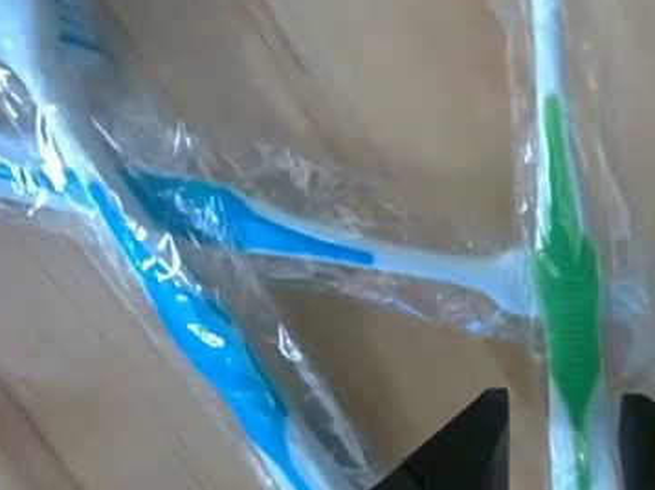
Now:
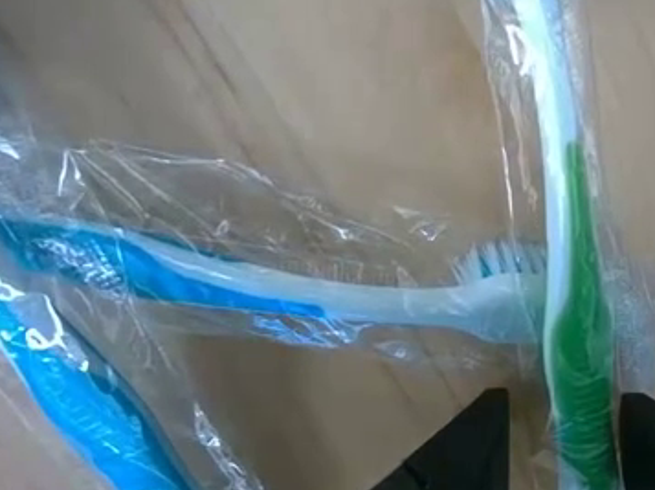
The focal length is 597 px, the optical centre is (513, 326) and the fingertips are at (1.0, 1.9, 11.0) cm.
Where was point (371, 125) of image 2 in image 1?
[413, 96]
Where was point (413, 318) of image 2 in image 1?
[452, 272]
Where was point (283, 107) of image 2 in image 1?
[343, 84]
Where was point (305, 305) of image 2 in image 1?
[361, 254]
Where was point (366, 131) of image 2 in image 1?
[408, 101]
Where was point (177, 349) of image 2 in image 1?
[265, 286]
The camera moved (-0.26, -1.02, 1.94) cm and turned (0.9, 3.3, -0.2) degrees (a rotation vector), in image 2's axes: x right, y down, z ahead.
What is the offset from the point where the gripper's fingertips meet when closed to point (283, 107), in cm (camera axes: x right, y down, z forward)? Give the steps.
Match in image 1: (343, 84)
Lens distortion: small
Without the rotation = (343, 84) rotated by (-0.9, -3.3, 0.2) degrees = (307, 90)
Disparity in x = 307 - 283 = 24 px
Pixels from centre = 307 - 513 = -206 px
Depth = (focal length * move right - pixels from centre * move ahead) / disparity = (597 * (-0.26) - (-206) * 1.94) / 24 = (-155.22 - (-399.64)) / 24 = 244.42 / 24 = 10.2 cm
Right of the camera = (x - centre x) * depth / focal length = (283 - 513) * 10.2 / 597 = -3.9 cm
Down from the camera = (y - centre y) * depth / focal length = (107 - 326) * 10.2 / 597 = -3.7 cm
From the fingertips = (right, down, depth) - fingertips = (-3.9, -3.7, 10.2) - (1.0, 1.9, 11.0) = (-4.9, -5.6, -0.8) cm
Between the fingers? no
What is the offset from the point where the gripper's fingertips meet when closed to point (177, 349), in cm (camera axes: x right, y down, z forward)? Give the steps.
Match in image 1: (265, 286)
Lens distortion: small
Without the rotation = (265, 286) rotated by (-0.9, -3.3, 0.2) degrees = (224, 294)
Disparity in y = 294 - 349 = -55 px
Pixels from centre = 294 - 326 = -32 px
Depth = (focal length * move down - pixels from centre * move ahead) / disparity = (597 * (-1.02) - (-32) * 1.94) / (-55) = (-608.94 - (-62.08)) / (-55) = -546.86 / (-55) = 9.9 cm
Right of the camera = (x - centre x) * depth / focal length = (177 - 513) * 9.9 / 597 = -5.6 cm
Down from the camera = (y - centre y) * depth / focal length = (349 - 326) * 9.9 / 597 = 0.4 cm
From the fingertips = (right, down, depth) - fingertips = (-5.6, 0.4, 9.9) - (1.0, 1.9, 11.0) = (-6.6, -1.5, -1.1) cm
Between the fingers? no
